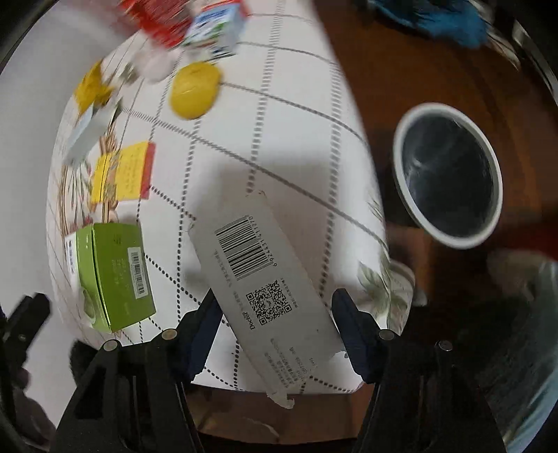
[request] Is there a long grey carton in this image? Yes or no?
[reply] yes
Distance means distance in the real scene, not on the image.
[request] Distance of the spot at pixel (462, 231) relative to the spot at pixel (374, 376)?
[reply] 364 millimeters
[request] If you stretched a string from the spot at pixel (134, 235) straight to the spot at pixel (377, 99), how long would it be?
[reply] 650 millimeters
